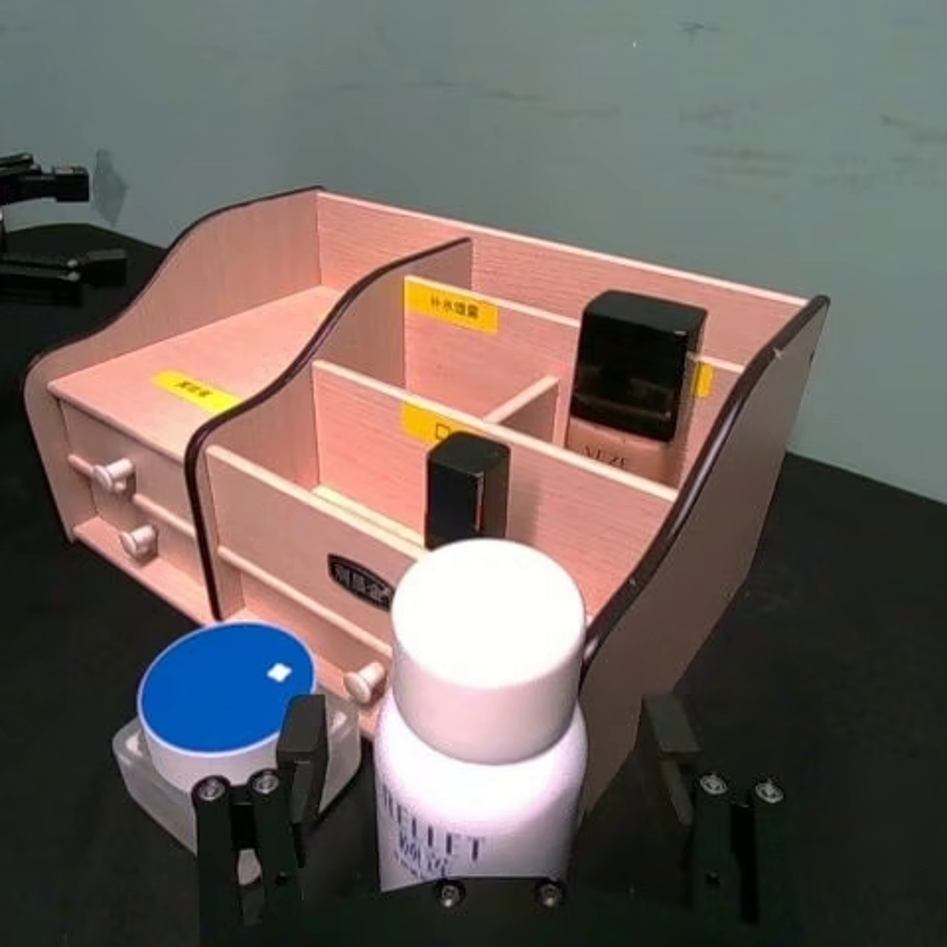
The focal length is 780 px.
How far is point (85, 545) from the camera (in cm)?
37.7
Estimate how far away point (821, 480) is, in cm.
44.3
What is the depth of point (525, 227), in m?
0.533
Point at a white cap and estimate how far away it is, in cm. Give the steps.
Pixel: (484, 610)
Opposite edges: (488, 539), (488, 762)
Span in the image = 762 - 539 = 223 px
True span ≈ 4.0 cm
Depth = focal length · true span / span in the image = 780 · 4.0 / 223 = 14.0 cm
